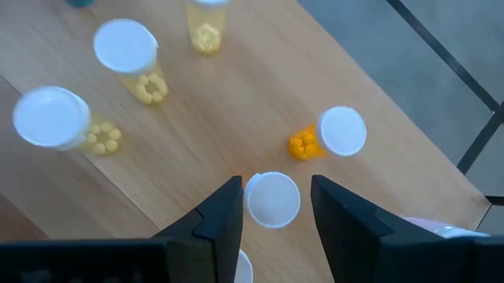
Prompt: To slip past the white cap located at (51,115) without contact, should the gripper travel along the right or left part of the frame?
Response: Right

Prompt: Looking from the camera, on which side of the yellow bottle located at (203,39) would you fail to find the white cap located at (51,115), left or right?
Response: Right

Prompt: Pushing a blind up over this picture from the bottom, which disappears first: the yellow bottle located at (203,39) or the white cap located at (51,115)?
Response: The white cap

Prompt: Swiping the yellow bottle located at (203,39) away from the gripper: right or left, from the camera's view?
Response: Left

